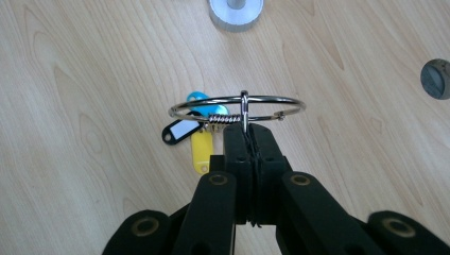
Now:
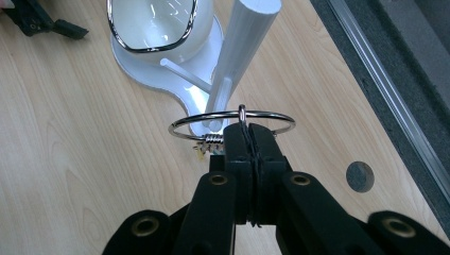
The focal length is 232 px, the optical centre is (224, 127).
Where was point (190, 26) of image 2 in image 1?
out of view
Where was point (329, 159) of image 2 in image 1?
[397, 56]
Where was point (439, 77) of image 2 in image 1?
out of view
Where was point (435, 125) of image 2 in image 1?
out of view
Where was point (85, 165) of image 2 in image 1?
[76, 62]
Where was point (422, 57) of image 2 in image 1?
out of view
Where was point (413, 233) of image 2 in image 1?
on the gripper
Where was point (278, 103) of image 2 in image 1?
out of view
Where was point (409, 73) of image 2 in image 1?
out of view
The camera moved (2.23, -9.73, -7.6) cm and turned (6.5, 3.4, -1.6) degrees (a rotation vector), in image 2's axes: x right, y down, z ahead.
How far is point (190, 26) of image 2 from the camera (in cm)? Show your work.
In image 1: out of view, so can't triangulate
Depth by eye ≈ 25.7 cm
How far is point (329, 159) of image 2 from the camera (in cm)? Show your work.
In image 1: (397, 56)
Lens distortion: small
Corrected for the turn = (397, 56) rotated by (-6.5, -3.4, 1.6) degrees = (374, 90)
Shift in y = 90 - 159 = -69 px
Pixels from centre = 90 - 127 = -37 px
Depth = (focal length · move down - pixels from centre · move ahead) / shift = (232 · (-9.73) - (-37) · (-7.6)) / (-69) = (-2257.36 - 281.2) / (-69) = -2538.56 / (-69) = 36.8 cm
